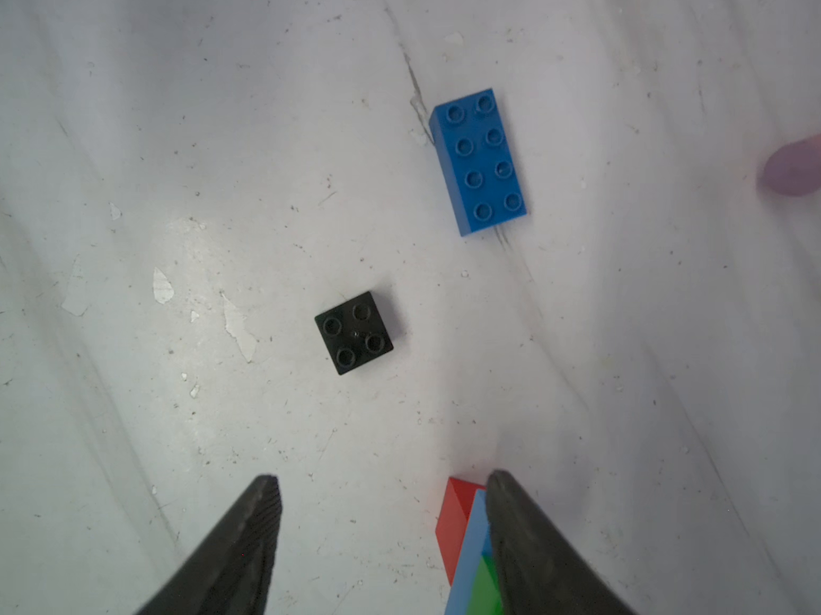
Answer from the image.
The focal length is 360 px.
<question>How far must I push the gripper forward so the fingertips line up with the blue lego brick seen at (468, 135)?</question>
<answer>Measured along the approach axis, the fingertips are short of the blue lego brick seen at (468, 135) by 13.6 cm.</answer>
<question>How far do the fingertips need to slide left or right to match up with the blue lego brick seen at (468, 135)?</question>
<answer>Measured left/right from the fingertips, the blue lego brick seen at (468, 135) sits 4.4 cm right.</answer>
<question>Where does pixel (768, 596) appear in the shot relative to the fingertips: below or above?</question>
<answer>In the shot, pixel (768, 596) is below the fingertips.</answer>
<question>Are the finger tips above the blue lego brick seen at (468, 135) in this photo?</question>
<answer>No.</answer>
